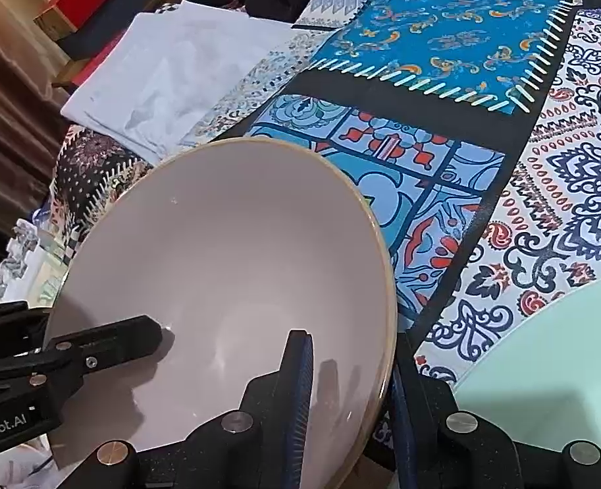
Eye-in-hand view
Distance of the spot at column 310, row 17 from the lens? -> 441mm.
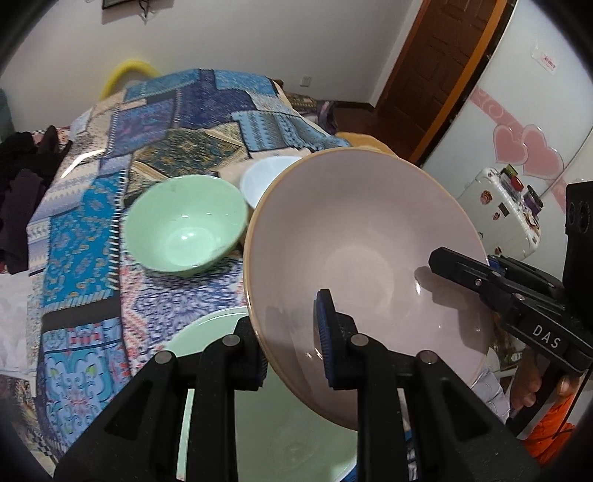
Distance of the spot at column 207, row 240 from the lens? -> 265mm.
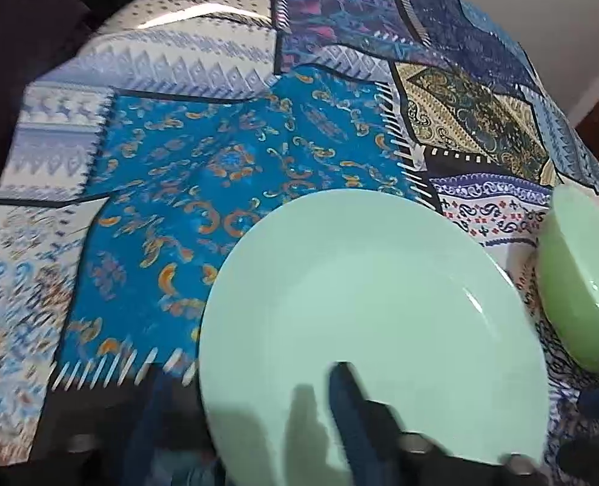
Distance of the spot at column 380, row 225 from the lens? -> 196mm.
